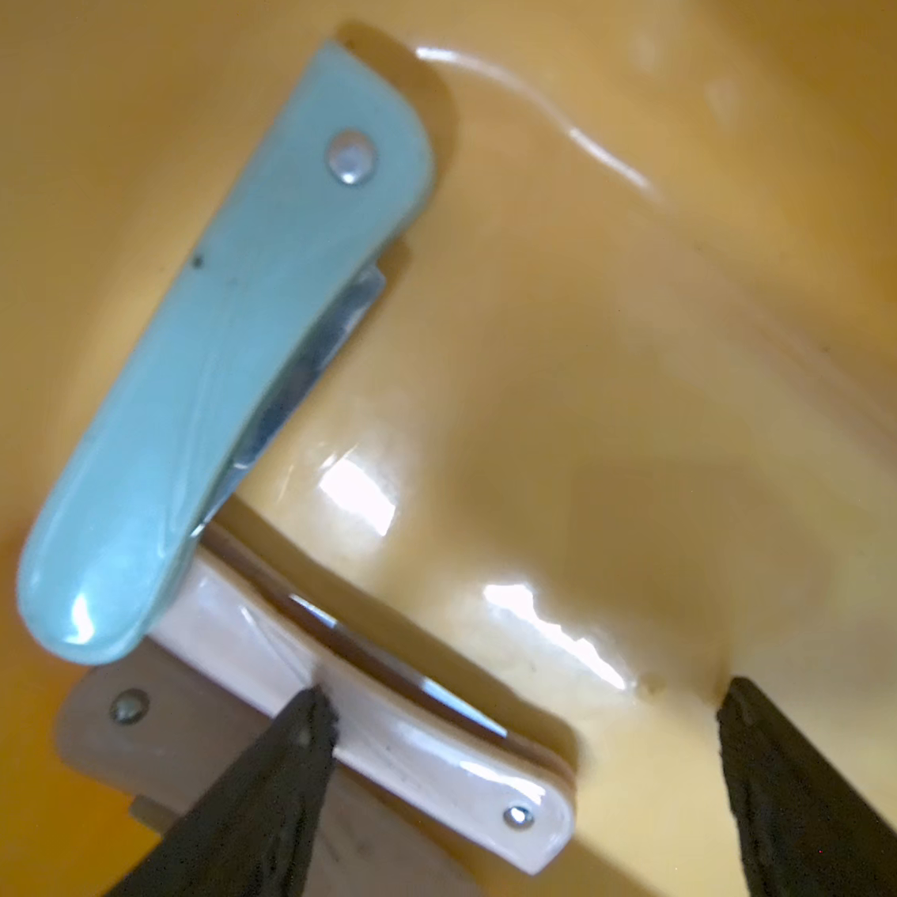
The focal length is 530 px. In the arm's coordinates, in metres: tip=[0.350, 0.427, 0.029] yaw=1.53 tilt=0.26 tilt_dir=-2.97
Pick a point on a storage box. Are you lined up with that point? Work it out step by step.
Storage box: pixel (836, 278)
Spot straight below the gripper: (524, 692)
Gap right in the picture: about 0.047 m
Gap up in the picture: about 0.072 m
Picture right, in the arm's axes = (cos(yaw), sin(yaw)) = (cos(1.53), sin(1.53)) = (0.041, 0.999)
Picture up, in the arm's axes = (-sin(yaw), cos(yaw)) = (-0.999, 0.041)
Move = gap right * picture right + gap up * picture up = 0.047 * (0.041, 0.999) + 0.072 * (-0.999, 0.041) = (-0.070, 0.050) m
Target = tip + move = (0.350, 0.427) + (-0.070, 0.050) = (0.280, 0.477) m
Length of the move = sqrt((-0.070)^2 + 0.050^2) = 0.086 m
Lined up (within 0.02 m)? 0.086 >= 0.02, so no
